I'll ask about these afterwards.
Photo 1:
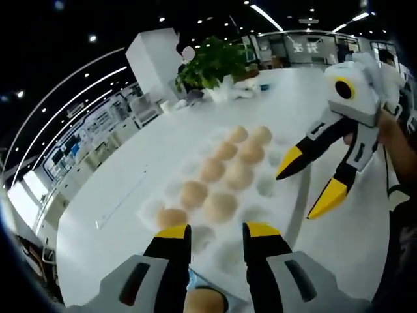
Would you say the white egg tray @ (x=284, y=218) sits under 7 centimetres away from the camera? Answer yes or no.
No.
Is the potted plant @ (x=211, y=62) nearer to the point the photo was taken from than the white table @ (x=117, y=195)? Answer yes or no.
No.
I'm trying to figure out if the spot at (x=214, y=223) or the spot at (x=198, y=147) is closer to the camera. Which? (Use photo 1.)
The spot at (x=214, y=223).
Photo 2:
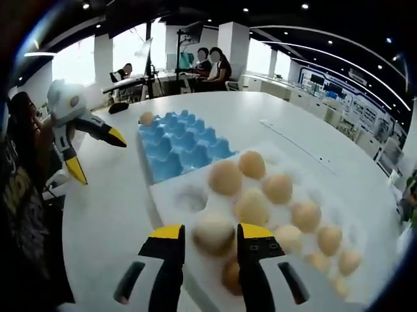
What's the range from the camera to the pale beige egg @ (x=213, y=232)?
10.7 centimetres.
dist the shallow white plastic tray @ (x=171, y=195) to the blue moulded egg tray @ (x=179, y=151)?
8.0 centimetres.
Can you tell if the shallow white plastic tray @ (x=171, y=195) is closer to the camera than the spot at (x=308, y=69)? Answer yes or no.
Yes.
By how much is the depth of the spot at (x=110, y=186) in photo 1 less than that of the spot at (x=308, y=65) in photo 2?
390.5 centimetres.
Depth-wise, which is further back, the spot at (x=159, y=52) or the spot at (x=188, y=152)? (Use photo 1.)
The spot at (x=159, y=52).
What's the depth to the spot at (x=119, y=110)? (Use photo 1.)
248.8 centimetres.
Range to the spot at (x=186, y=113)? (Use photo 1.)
71.5 centimetres.
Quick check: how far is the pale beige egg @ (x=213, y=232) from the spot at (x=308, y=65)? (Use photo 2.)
807.5 centimetres.
